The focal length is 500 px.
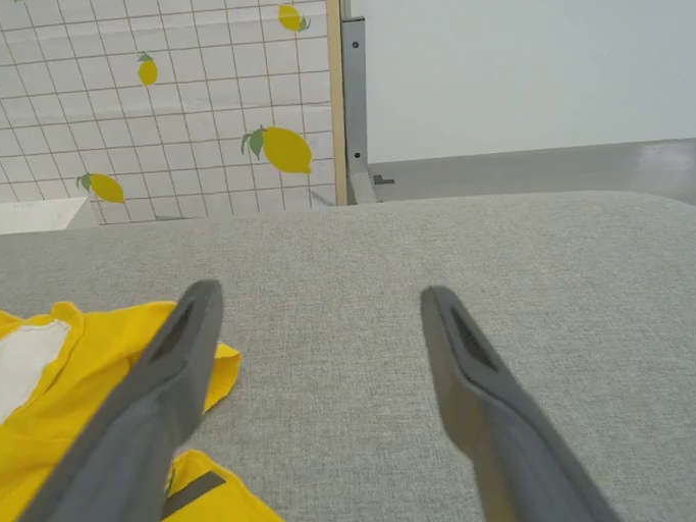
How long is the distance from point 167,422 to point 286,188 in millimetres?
829

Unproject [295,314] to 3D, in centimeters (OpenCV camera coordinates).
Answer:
(-3.0, 3.0, 28.5)

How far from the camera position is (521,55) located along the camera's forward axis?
3.170ft

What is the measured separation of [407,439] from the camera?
22.0cm

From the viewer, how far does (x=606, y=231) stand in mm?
371

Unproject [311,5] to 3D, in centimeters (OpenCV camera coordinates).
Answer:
(-5.2, -36.9, 71.2)

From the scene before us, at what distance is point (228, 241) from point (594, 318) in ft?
0.775

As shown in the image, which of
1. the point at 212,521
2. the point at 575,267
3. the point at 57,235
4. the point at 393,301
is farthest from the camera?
the point at 57,235

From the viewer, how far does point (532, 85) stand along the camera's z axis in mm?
1003

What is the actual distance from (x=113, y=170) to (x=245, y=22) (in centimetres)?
34.3

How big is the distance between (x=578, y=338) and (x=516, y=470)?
227 mm

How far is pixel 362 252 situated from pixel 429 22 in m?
0.730

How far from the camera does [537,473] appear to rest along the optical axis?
6.8cm

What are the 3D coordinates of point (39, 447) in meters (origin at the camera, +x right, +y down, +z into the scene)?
(-0.133, 0.081, 0.206)

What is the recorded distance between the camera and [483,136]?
41.64 inches

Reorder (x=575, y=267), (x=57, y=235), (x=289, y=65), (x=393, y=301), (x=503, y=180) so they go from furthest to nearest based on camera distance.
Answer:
(x=503, y=180) > (x=289, y=65) > (x=57, y=235) > (x=575, y=267) > (x=393, y=301)

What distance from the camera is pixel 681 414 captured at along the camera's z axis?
244 millimetres

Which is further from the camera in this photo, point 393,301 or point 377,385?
point 393,301

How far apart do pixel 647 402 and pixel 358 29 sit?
0.811 m

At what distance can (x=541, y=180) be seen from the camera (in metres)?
1.062

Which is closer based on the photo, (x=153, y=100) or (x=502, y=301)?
(x=502, y=301)

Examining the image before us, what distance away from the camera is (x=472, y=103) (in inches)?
39.93

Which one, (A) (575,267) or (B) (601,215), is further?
(B) (601,215)
